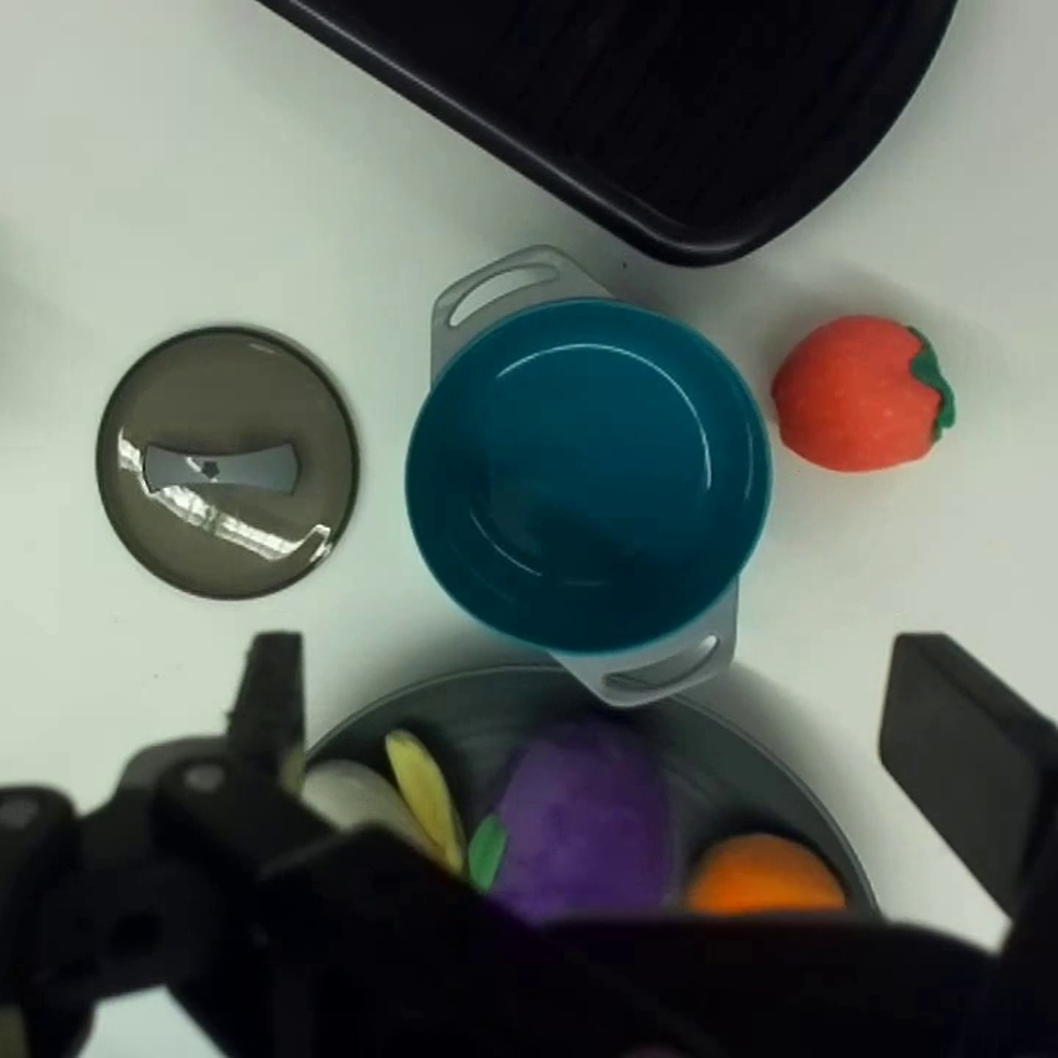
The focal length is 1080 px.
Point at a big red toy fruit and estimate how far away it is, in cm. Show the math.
Location: (863, 391)
Edge pixels: (843, 317), (880, 467)
Apparent span = sqrt((880 - 843)**2 + (467 - 317)**2) = 154 px
Real span ~ 5.1 cm
Depth = focal length * real span / apparent span = 1080 * 5.1 / 154 = 35.8 cm
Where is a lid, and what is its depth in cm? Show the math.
Location: (222, 443)
Edge pixels: (194, 332), (259, 594)
Apparent span = sqrt((259 - 194)**2 + (594 - 332)**2) = 270 px
Real span ~ 11.1 cm
Depth = focal length * real span / apparent span = 1080 * 11.1 / 270 = 44.4 cm
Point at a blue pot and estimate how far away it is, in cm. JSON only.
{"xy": [588, 445], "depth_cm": 40.2}
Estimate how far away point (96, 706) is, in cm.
47.4
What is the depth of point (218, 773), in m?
0.116
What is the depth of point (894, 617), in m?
0.403
